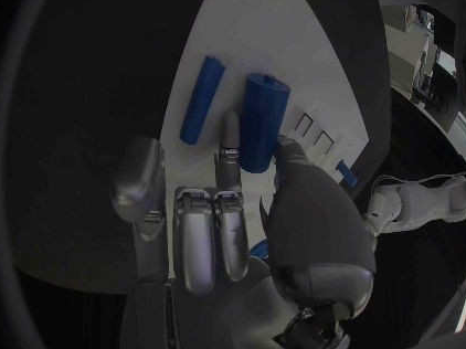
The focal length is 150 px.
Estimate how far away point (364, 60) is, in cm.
15.1
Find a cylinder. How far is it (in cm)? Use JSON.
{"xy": [263, 118], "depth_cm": 10.3}
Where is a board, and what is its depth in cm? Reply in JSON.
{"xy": [251, 8], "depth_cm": 7.9}
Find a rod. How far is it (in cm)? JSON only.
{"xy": [202, 97], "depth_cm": 8.8}
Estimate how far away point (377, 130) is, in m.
0.300
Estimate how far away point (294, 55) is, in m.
0.112
